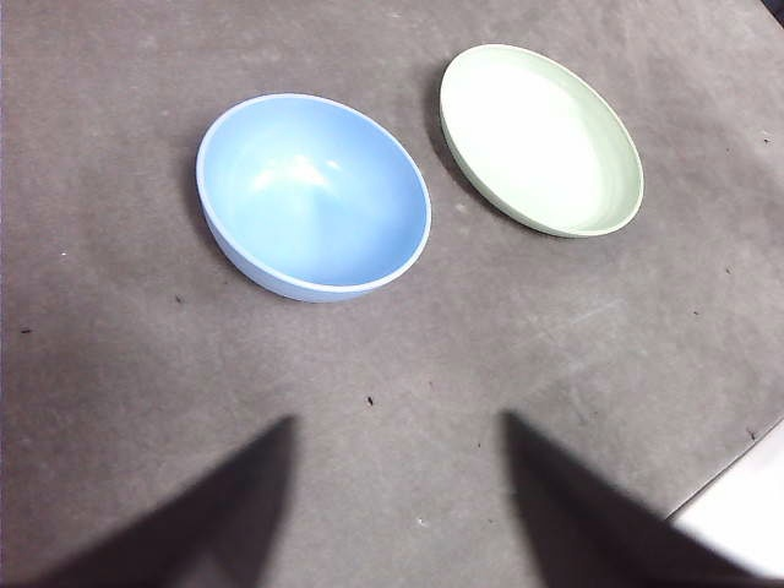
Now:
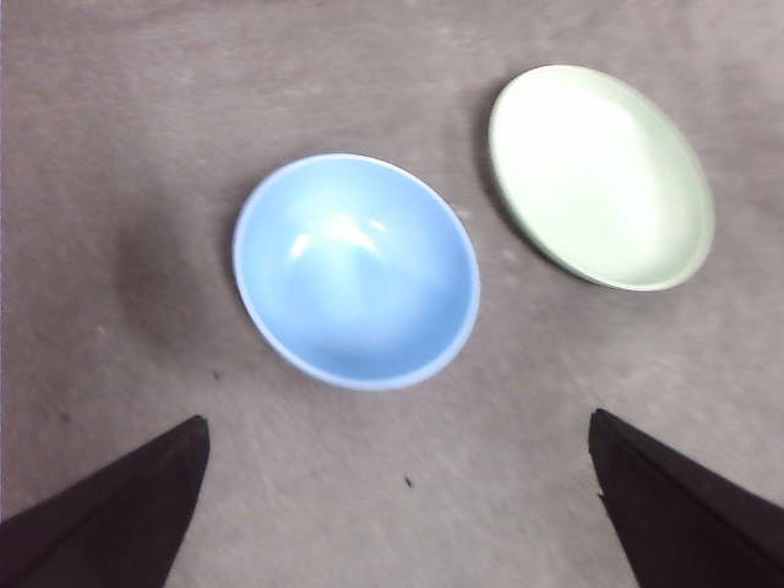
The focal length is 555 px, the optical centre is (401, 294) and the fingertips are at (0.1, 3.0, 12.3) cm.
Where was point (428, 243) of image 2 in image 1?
[383, 182]
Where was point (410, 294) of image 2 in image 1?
[367, 230]
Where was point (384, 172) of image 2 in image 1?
[339, 112]
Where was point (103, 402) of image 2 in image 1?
[65, 319]
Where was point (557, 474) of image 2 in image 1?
[513, 398]
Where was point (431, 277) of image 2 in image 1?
[386, 214]
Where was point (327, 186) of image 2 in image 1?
[287, 124]
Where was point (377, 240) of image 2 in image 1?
[334, 181]
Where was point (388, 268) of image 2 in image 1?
[346, 208]
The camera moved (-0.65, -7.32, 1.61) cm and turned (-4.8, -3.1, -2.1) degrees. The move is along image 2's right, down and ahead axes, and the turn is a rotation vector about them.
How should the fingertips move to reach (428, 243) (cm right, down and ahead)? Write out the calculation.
In image 1: (383, 182)
Lens distortion: small
With the camera's turn undone = (383, 182) rotated by (4.8, 3.1, 2.1) degrees = (418, 133)
Parallax in y = 133 - 243 = -110 px
Pixels from centre = 133 - 294 = -161 px
Depth = (focal length * move down - pixels from centre * move ahead) / parallax = (555 * (-7.32) - (-161) * 1.61) / (-110) = (-4062.6 - (-259.21)) / (-110) = -3803.39 / (-110) = 34.6 cm
Right of the camera = (x - centre x) * depth / focal length = (428 - 401) * 34.6 / 555 = 1.7 cm
Down from the camera = (y - centre y) * depth / focal length = (243 - 294) * 34.6 / 555 = -3.2 cm
From the fingertips = (right, down, depth) - fingertips = (1.7, -3.2, 34.6) - (0.1, 3.0, 12.3) = (1.6, -6.2, 22.3) cm
Between the fingers? no
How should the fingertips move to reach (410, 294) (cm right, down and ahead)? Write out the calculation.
In image 1: (367, 230)
Lens distortion: small
With the camera's turn undone = (367, 230) rotated by (4.8, 3.1, 2.1) degrees = (400, 182)
Parallax in y = 182 - 294 = -112 px
Pixels from centre = 182 - 294 = -112 px
Depth = (focal length * move down - pixels from centre * move ahead) / parallax = (555 * (-7.32) - (-112) * 1.61) / (-112) = (-4062.6 - (-180.32)) / (-112) = -3882.28 / (-112) = 34.7 cm
Right of the camera = (x - centre x) * depth / focal length = (410 - 401) * 34.7 / 555 = 0.6 cm
Down from the camera = (y - centre y) * depth / focal length = (294 - 294) * 34.7 / 555 = 0.0 cm
From the fingertips = (right, down, depth) - fingertips = (0.6, 0.0, 34.7) - (0.1, 3.0, 12.3) = (0.5, -3.0, 22.4) cm
Between the fingers? no
